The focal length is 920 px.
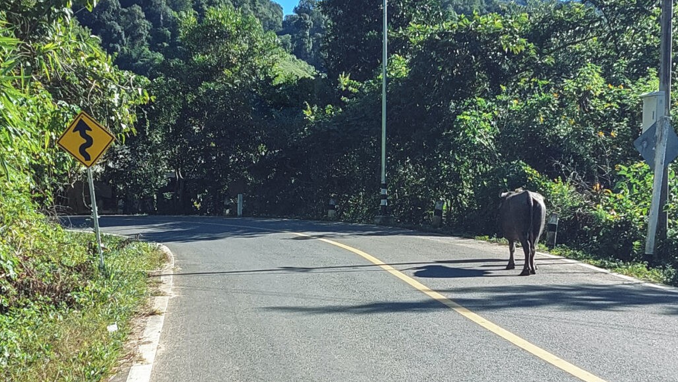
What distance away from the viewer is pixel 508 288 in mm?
12424

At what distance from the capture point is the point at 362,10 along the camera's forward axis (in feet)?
143

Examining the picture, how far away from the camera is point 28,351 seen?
25.5 ft

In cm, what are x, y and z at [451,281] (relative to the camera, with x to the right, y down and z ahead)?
(164, 133, 1320)

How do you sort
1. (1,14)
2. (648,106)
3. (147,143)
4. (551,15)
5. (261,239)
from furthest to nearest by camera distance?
(147,143) → (551,15) → (261,239) → (648,106) → (1,14)

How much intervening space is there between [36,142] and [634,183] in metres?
14.7

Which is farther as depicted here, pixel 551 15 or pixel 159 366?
pixel 551 15

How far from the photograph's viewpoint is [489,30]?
3158 cm

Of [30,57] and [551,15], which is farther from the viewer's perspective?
[551,15]

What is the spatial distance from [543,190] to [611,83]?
21.2 feet

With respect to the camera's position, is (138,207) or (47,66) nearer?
(47,66)

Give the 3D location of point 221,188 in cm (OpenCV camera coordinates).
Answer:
(-562, -5, 4447)

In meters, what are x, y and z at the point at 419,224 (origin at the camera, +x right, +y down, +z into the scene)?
(2.55, 1.10, 28.74)

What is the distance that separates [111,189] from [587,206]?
29133mm

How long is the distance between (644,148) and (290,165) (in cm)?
2600

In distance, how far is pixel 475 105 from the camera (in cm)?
2923

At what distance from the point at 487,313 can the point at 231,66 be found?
34651mm

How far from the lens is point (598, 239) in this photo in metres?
19.2

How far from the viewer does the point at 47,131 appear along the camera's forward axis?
11.4 m

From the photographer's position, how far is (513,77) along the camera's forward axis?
3164cm

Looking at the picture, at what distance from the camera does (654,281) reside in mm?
14104

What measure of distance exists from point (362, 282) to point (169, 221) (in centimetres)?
2155

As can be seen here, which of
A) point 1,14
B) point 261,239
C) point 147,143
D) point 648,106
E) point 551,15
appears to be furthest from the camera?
point 147,143
